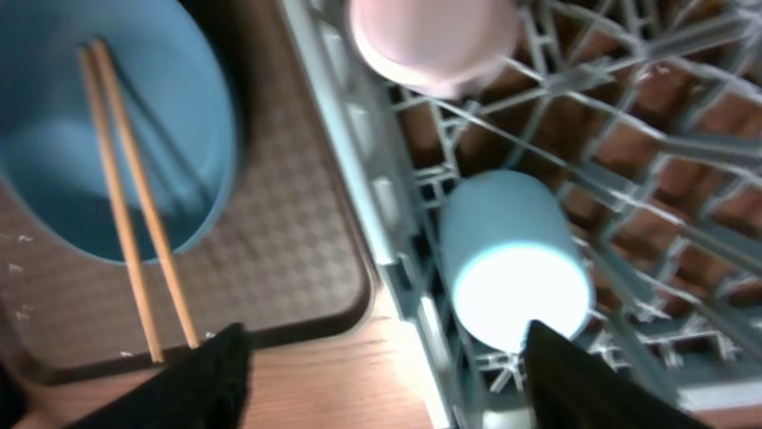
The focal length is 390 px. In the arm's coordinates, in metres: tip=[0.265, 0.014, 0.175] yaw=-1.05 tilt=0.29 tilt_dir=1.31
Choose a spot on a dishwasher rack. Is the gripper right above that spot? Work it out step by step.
Dishwasher rack: at (707, 379)
Where the gripper would land: (431, 209)
Gap right in the picture ~ 0.176 m
Gap up in the picture ~ -0.099 m
Picture right, in the arm's axes = (cos(yaw), sin(yaw)) = (cos(-1.05), sin(-1.05)) = (0.498, -0.867)
Picture up, in the arm's axes = (-sin(yaw), cos(yaw)) = (0.867, 0.498)
Move = gap right * picture right + gap up * picture up = 0.176 * (0.498, -0.867) + (-0.099) * (0.867, 0.498) = (0.002, -0.202) m
New position = tip + move = (0.265, 0.014) + (0.002, -0.202) = (0.267, -0.188) m
Distance to move = sqrt(0.002**2 + (-0.202)**2) = 0.202 m
Lined up (within 0.02 m)? 0.202 >= 0.02, so no
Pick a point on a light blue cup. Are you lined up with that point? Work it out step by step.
Light blue cup: at (517, 281)
Where the gripper would land: (431, 209)
Gap right in the picture ~ 0.043 m
Gap up in the picture ~ -0.009 m
Picture right, in the arm's axes = (cos(yaw), sin(yaw)) = (cos(-1.05), sin(-1.05)) = (0.498, -0.867)
Picture up, in the arm's axes = (-sin(yaw), cos(yaw)) = (0.867, 0.498)
Move = gap right * picture right + gap up * picture up = 0.043 * (0.498, -0.867) + (-0.009) * (0.867, 0.498) = (0.014, -0.042) m
New position = tip + move = (0.265, 0.014) + (0.014, -0.042) = (0.279, -0.028) m
Distance to move = sqrt(0.014**2 + (-0.042)**2) = 0.044 m
Lined up (within 0.02 m)? 0.044 >= 0.02, so no
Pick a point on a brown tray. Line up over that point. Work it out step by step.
Brown tray: at (279, 274)
Where the gripper would land: (431, 209)
Gap right in the picture ~ -0.120 m
Gap up in the picture ~ -0.063 m
Picture right, in the arm's axes = (cos(yaw), sin(yaw)) = (cos(-1.05), sin(-1.05)) = (0.498, -0.867)
Picture up, in the arm's axes = (-sin(yaw), cos(yaw)) = (0.867, 0.498)
Move = gap right * picture right + gap up * picture up = -0.120 * (0.498, -0.867) + (-0.063) * (0.867, 0.498) = (-0.114, 0.073) m
New position = tip + move = (0.265, 0.014) + (-0.114, 0.073) = (0.151, 0.087) m
Distance to move = sqrt((-0.114)**2 + 0.073**2) = 0.135 m
Lined up already (within 0.02 m)? 0.135 >= 0.02, so no
